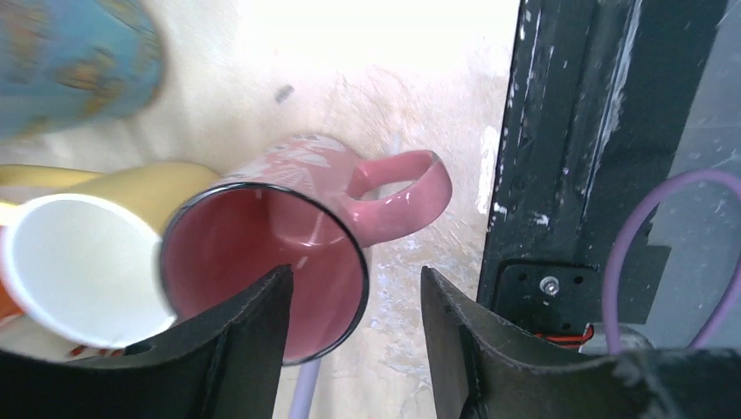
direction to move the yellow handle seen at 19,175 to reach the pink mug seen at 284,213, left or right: right
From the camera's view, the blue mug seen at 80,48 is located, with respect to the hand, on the left.
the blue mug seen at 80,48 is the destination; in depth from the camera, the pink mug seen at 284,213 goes closer
